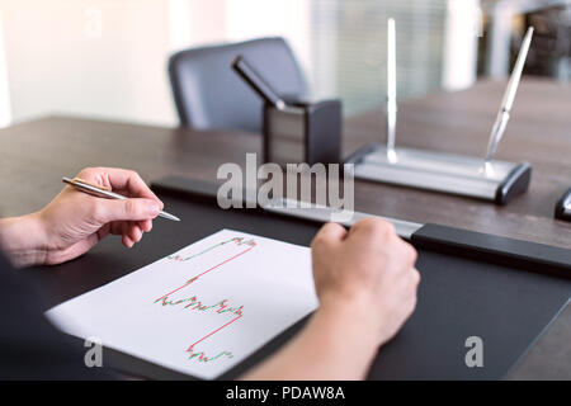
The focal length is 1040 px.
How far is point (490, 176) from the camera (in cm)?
123.5
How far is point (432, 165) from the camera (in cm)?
129.2
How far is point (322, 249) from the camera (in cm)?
91.5
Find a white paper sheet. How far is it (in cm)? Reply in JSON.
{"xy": [199, 303], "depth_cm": 95.4}
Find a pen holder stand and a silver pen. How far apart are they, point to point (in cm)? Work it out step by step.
Pen holder stand: pixel (443, 173), depth ≈ 126.3 cm
Silver pen: pixel (391, 88), depth ≈ 130.7 cm
Offset across the image ≈ 12.3 cm
Depth offset = 130.7 - 126.3 = 4.4 cm
Total distance = √(offset across the image² + depth offset²) = √(12.3² + 4.4²) = 13.1 cm
